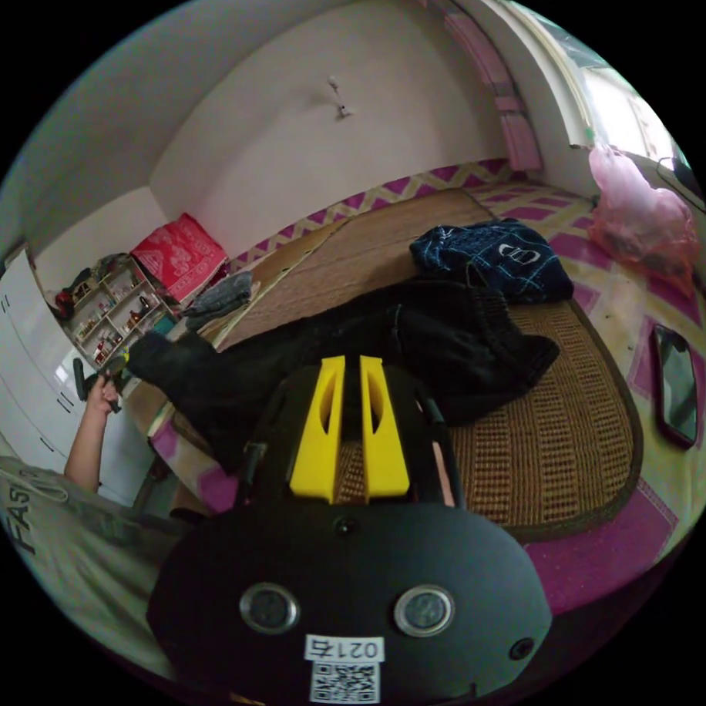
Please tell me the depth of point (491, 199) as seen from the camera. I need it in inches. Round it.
34 inches.

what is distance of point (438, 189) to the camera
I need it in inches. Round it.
57 inches.

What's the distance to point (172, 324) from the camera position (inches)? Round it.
89 inches.

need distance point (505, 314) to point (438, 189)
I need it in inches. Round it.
73 inches.

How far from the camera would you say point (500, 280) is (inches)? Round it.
12 inches.

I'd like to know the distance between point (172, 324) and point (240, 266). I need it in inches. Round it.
47 inches.

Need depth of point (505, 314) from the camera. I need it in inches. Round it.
10 inches.

